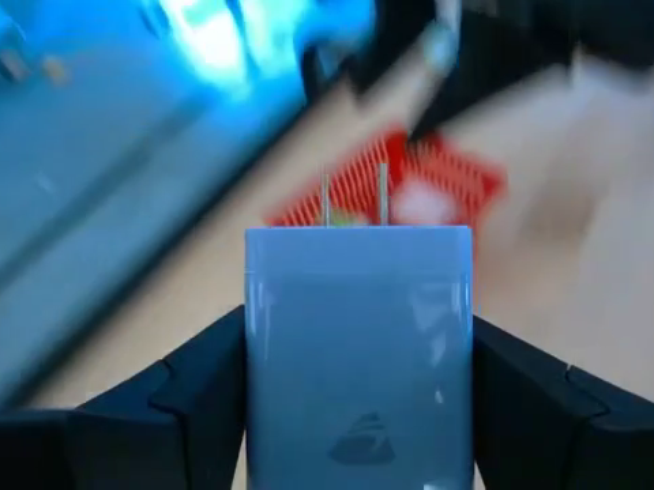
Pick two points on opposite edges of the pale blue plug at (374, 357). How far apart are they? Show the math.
Actual size ≈ 4.4 cm
Edge pixels: (247, 357), (472, 357)
Size in the image = 472 − 247 = 225 px
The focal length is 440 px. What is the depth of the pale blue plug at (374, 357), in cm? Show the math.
Depth = focal length × actual size ÷ size in the image = 440 × 4.4 ÷ 225 = 8.6 cm
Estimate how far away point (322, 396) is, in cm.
8.5
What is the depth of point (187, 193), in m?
1.683
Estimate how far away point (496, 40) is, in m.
0.188
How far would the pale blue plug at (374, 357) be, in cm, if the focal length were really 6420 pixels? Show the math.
Depth = focal length × actual size ÷ size in the image = 6420 × 4.4 ÷ 225 = 125.5 cm
